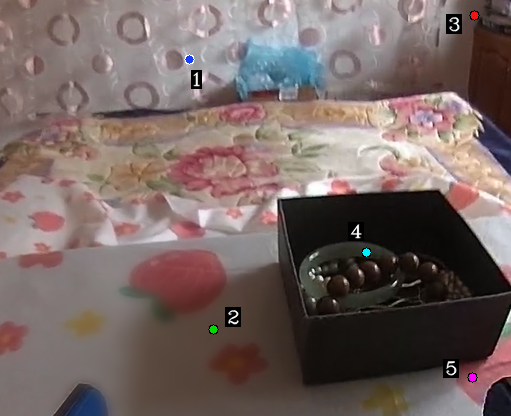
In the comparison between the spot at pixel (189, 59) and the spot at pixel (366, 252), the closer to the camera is the spot at pixel (366, 252).
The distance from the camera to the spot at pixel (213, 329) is 30.9 centimetres.
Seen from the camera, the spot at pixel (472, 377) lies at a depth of 25.6 centimetres.
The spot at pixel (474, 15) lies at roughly 200.9 centimetres from the camera.
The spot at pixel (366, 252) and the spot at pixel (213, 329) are 12.3 centimetres apart.
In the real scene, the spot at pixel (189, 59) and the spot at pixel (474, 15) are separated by 138.9 centimetres, point to point.
